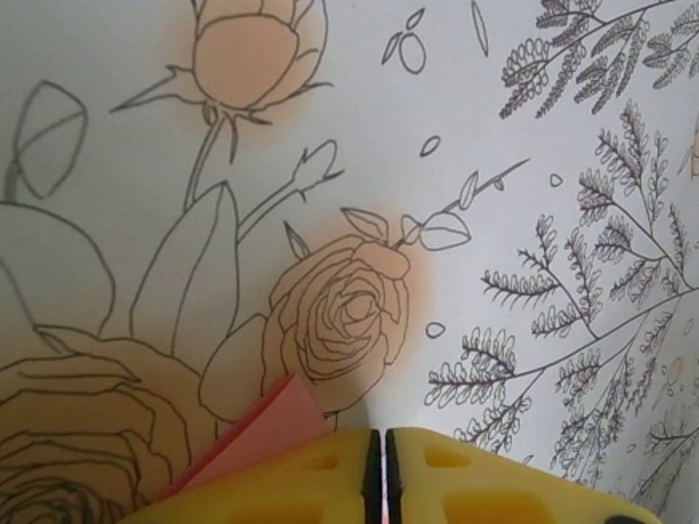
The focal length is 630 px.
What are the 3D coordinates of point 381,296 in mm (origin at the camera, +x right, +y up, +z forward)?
(5, -5, 91)

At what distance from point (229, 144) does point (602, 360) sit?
0.370ft

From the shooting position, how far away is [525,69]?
99mm

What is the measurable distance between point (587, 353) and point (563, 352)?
0.46 inches

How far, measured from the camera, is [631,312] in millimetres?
151

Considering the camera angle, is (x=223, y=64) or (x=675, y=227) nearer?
(x=223, y=64)

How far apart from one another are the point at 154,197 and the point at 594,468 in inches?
5.48

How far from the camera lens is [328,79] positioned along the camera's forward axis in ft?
0.244

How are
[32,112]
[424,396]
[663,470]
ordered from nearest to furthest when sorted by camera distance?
[32,112] → [424,396] → [663,470]

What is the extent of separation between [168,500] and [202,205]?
33 millimetres

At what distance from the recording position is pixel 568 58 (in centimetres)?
10.6

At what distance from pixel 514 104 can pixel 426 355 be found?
0.142 ft

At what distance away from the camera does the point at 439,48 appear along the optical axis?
0.279 ft

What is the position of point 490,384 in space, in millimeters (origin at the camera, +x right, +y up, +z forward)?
(26, -23, 116)

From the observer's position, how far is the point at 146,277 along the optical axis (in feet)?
0.216

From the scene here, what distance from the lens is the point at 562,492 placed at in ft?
0.227

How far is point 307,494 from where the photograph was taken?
0.071 metres

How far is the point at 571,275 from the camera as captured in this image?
127 mm

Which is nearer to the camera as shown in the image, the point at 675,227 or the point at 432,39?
the point at 432,39

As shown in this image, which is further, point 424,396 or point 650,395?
point 650,395

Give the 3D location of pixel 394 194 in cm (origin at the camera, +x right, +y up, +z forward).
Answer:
(0.6, 1.0, 8.7)

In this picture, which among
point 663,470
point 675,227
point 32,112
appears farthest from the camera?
point 663,470
